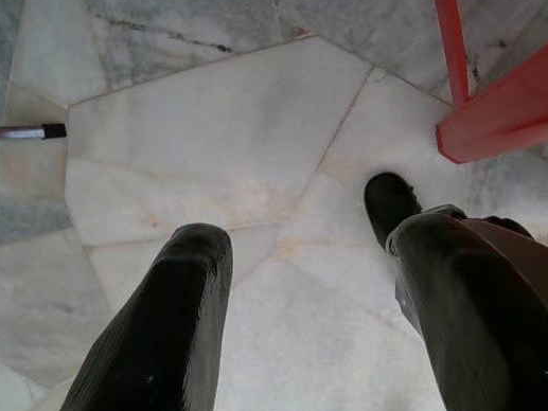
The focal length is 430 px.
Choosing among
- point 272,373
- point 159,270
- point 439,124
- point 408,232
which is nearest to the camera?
point 159,270

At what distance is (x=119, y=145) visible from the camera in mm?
707

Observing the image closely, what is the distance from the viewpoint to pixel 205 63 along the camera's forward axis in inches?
25.91

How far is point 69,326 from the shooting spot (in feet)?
2.566

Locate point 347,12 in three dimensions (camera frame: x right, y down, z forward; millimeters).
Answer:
(103, -272, 609)

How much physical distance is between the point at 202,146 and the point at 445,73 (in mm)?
370

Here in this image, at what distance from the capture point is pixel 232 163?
2.205 ft

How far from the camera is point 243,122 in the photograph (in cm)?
66.0

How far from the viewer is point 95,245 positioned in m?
0.743

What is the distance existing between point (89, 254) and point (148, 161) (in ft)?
0.654

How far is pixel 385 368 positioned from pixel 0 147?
73.7 centimetres

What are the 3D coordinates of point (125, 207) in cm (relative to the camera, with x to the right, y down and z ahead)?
(-24.3, 0.3, 72.0)

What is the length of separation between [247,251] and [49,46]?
1.505 feet

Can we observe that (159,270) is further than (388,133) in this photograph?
No

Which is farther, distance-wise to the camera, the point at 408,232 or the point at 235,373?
the point at 235,373

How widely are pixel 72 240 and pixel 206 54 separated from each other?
389mm

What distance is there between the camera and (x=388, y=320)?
652 millimetres

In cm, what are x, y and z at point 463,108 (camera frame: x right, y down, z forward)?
(21.4, -10.9, 48.1)

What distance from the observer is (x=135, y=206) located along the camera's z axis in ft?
2.350

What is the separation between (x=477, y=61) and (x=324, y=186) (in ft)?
0.892

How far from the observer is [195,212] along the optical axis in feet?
2.282

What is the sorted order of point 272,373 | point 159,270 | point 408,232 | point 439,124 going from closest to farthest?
point 159,270 → point 408,232 → point 439,124 → point 272,373
